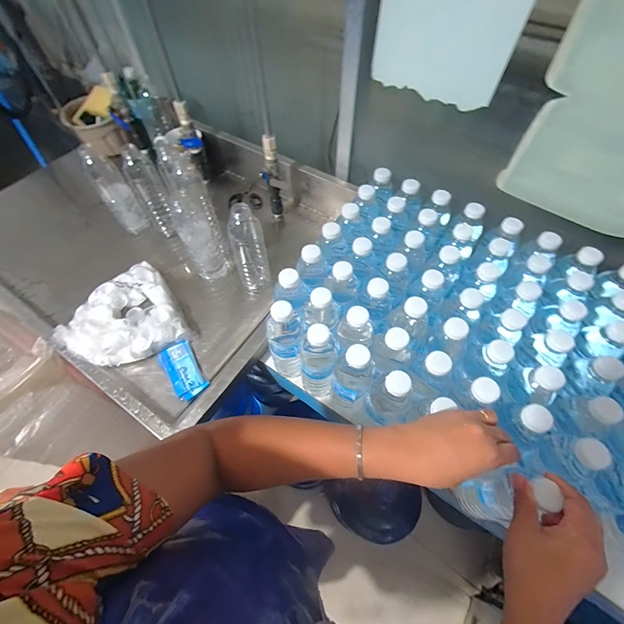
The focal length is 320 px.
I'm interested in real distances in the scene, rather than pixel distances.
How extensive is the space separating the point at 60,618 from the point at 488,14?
2.333ft

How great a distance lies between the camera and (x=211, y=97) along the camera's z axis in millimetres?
812

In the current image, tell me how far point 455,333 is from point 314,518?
1100 millimetres

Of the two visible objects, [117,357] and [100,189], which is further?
[100,189]

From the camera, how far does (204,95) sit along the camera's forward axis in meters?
0.79

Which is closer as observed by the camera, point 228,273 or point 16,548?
point 16,548

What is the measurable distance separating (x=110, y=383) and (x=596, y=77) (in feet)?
2.82

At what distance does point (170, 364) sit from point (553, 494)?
0.58 m

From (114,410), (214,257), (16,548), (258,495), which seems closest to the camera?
(16,548)

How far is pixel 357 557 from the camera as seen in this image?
3.688ft

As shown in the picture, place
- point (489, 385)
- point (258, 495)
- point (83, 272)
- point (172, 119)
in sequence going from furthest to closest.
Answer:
point (83, 272) > point (258, 495) > point (172, 119) > point (489, 385)

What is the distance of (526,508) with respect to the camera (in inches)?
12.53

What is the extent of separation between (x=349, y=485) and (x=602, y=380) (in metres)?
0.72

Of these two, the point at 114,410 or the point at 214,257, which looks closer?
the point at 214,257

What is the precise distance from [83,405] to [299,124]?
950mm

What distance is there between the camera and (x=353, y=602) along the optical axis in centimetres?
105.2

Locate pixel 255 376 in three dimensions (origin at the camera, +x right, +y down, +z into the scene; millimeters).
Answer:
(-205, 233, 1133)

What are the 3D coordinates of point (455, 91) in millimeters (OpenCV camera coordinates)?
(227, -349, 499)

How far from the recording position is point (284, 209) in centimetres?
78.2

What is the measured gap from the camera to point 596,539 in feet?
0.92

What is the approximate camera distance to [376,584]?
1.06 meters

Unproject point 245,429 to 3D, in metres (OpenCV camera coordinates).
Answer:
(-0.072, 0.126, 0.338)
